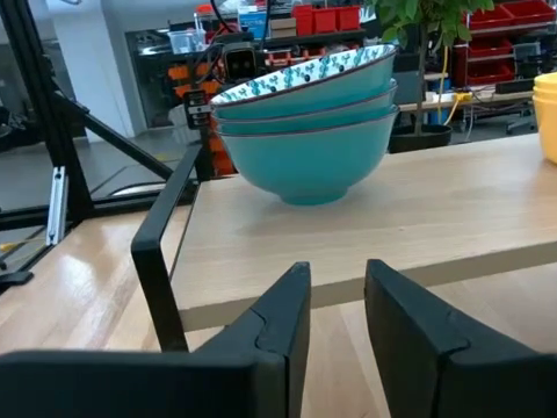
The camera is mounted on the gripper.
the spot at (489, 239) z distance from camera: 18 cm.
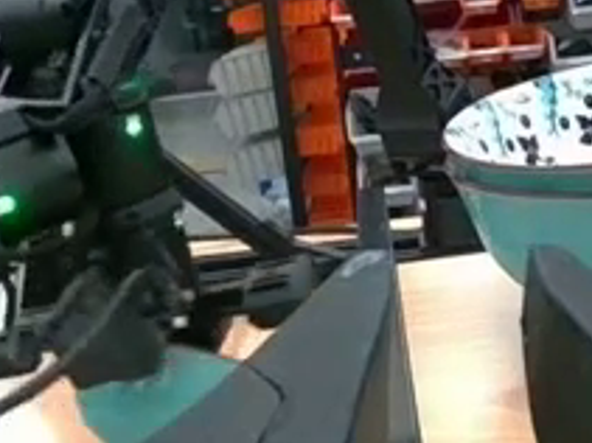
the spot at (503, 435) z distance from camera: 24 cm.
